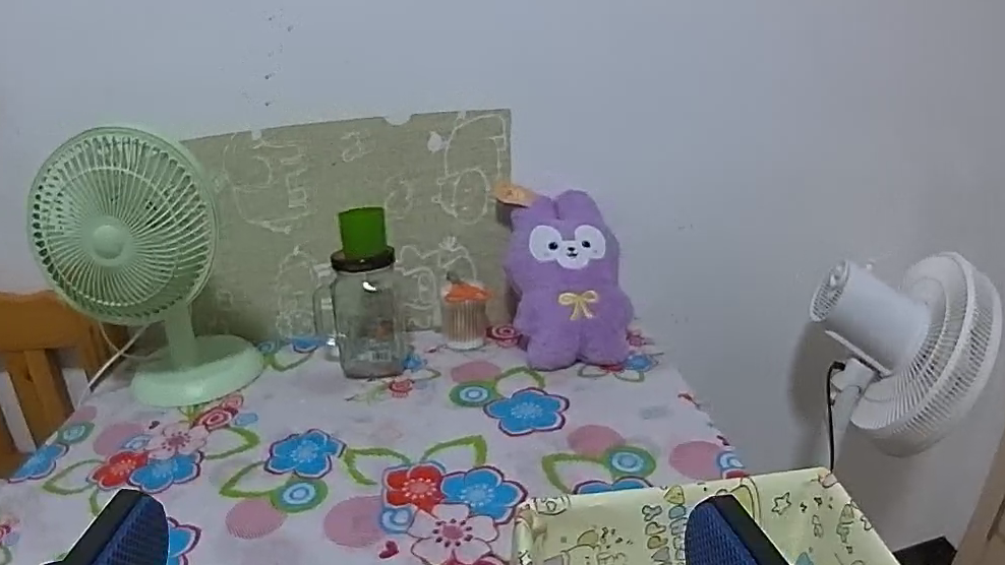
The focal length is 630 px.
**Question:** After rotating the image 180 degrees, would the white floor fan at (925,341) be shown higher than the green lid at (365,223)?
**Answer:** yes

**Question:** Turn the image upside down: which of the green lid at (365,223) or the purple plush bunny at (574,309) would now appear higher?
**Answer:** the purple plush bunny

**Question:** If every pixel's y is replaced by the image height minus y, which side of the green lid at (365,223) does the purple plush bunny at (574,309) land on, left or right?
**Answer:** right

**Question:** When the wrist drifts left in the image from above the white floor fan at (925,341), is it going toward or away from the green lid at (365,223)?
**Answer:** toward

**Question:** If a tool must reach the purple plush bunny at (574,309) from the side not facing the white floor fan at (925,341), is that right or left, from the camera's view?
**Answer:** left

